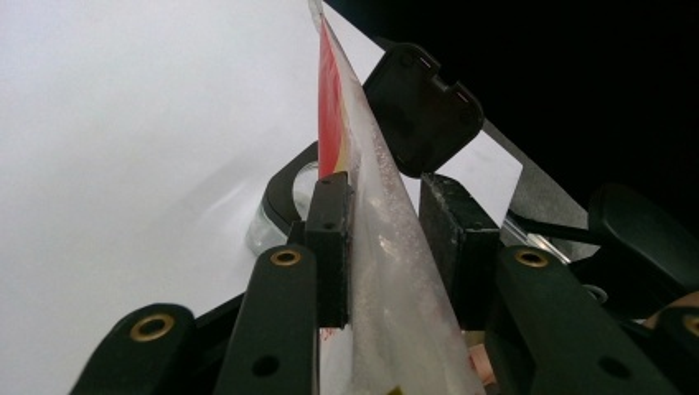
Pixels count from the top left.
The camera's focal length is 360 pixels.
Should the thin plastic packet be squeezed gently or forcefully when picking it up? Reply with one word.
Gently
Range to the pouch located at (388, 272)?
Roughly 0.08 metres.
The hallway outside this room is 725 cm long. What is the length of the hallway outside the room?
725 cm
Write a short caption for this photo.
Gripper around a plastic packet
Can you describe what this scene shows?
A black gripper reaches over a white surface, with a thin plastic packet standing between its jaws. Behind it is a clear container with a black rim and an open black lid. The background at the upper right is very dark.
